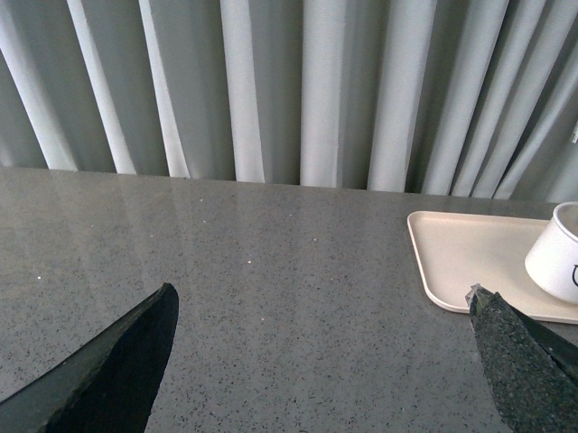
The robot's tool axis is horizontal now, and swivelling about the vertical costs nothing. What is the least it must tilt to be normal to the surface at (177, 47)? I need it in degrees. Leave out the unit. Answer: 4
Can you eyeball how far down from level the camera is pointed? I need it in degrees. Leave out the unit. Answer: 30
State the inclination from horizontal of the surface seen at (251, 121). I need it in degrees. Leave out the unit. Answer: 82
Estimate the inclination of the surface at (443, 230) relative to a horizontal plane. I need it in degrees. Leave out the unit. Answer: 1
